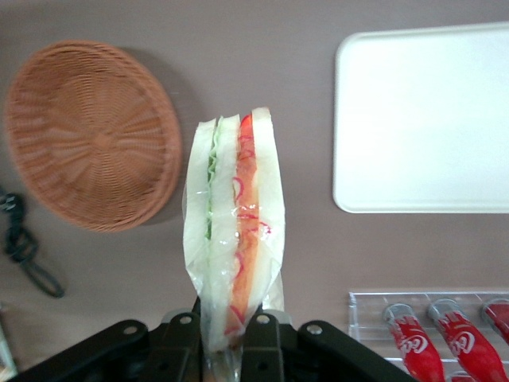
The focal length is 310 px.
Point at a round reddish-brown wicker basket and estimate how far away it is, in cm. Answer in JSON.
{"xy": [92, 123], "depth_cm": 51.2}
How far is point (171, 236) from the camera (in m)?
0.566
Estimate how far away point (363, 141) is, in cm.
47.5
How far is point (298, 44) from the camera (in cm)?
45.2
